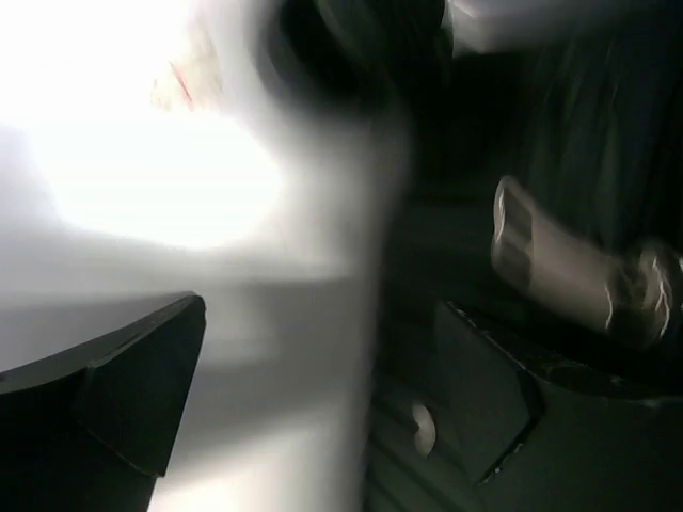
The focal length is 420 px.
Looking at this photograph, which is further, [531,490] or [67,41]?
[67,41]

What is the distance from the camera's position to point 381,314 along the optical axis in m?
0.191

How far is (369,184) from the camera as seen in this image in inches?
7.13

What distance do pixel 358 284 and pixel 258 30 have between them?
0.350 feet

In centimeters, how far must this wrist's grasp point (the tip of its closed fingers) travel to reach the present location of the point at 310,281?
2.5

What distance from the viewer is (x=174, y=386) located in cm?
12.5

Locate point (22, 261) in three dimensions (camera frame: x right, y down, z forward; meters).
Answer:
(-0.084, 0.000, 0.112)

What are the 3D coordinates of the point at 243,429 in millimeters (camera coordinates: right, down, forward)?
(-35, 67, 164)

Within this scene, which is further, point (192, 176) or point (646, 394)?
point (192, 176)

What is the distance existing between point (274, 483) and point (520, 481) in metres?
0.125

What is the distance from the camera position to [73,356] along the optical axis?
0.297 feet

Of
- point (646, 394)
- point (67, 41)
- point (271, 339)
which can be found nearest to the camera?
point (646, 394)

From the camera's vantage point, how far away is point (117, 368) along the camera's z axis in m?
0.092

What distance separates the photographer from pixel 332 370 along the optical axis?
0.616ft

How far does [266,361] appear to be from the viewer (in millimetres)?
166

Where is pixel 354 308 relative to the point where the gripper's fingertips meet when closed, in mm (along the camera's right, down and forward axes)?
(15, 5, 40)

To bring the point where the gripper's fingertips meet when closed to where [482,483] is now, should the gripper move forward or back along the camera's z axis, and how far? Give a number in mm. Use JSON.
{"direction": "back", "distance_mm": 46}

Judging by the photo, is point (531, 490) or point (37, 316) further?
point (37, 316)

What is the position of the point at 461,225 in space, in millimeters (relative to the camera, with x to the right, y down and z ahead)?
(47, -13, 153)

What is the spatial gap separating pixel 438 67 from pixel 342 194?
6.2cm

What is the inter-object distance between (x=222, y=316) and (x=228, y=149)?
2.31 inches

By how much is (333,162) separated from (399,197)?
32 millimetres

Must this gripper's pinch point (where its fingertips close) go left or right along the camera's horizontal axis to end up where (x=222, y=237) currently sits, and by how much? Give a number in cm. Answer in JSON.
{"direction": "left", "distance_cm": 3.3}

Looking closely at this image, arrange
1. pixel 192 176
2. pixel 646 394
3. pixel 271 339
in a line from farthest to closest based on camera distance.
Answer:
1. pixel 271 339
2. pixel 192 176
3. pixel 646 394

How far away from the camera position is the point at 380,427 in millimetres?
192

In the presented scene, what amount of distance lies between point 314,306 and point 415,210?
5.8cm

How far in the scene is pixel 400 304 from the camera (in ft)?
0.588
